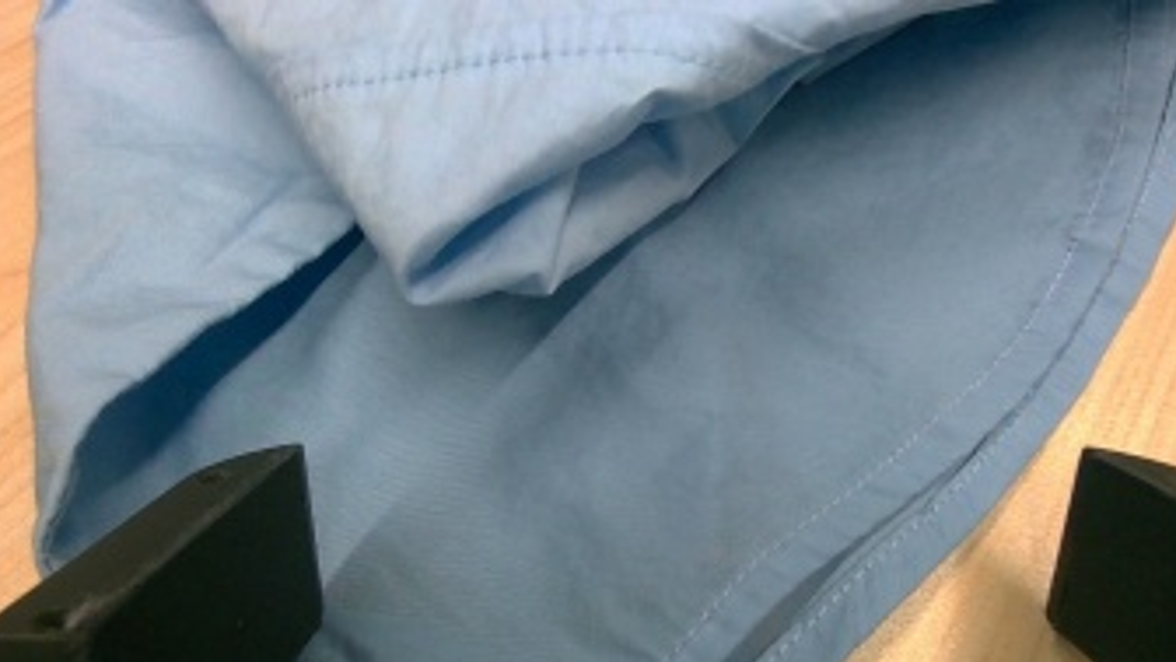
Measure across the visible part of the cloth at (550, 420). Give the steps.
Real size ≈ 12.8 cm
Edges: (36, 420), (1055, 420)
Apparent size = 1055 - 36 = 1019 px
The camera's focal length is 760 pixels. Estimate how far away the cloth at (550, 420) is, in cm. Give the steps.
Depth = focal length * real size / apparent size = 760 * 12.8 / 1019 = 9.5 cm
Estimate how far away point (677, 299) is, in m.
0.118
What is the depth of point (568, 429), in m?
0.106
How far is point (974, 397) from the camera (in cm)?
10.9
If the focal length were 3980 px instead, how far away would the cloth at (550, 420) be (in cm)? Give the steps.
Depth = focal length * real size / apparent size = 3980 * 12.8 / 1019 = 50.0 cm
